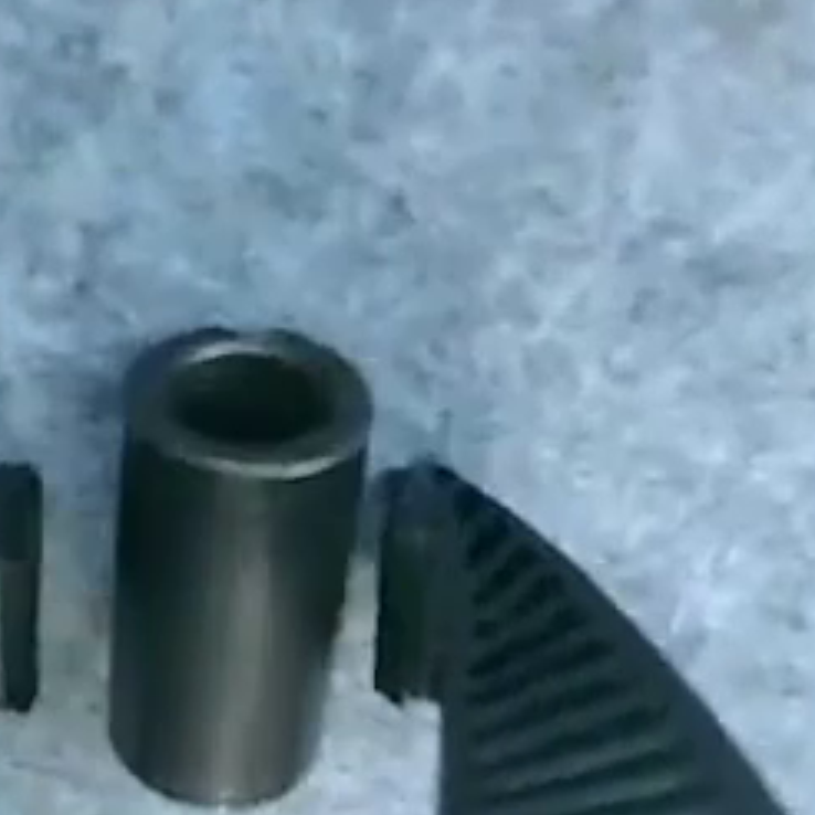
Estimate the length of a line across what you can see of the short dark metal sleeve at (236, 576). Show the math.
True size ~ 3.7 cm
Edges: (222, 803), (252, 333)
Apparent size = sqrt((252 - 222)**2 + (803 - 333)**2) = 471 px
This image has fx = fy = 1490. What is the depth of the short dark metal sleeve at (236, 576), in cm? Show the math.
Depth = focal length * true size / apparent size = 1490 * 3.7 / 471 = 11.7 cm
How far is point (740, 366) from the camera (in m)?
0.116
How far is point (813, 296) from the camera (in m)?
0.112
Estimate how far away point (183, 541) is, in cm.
10.8
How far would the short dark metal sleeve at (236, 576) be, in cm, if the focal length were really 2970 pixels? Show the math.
Depth = focal length * true size / apparent size = 2970 * 3.7 / 471 = 23.3 cm
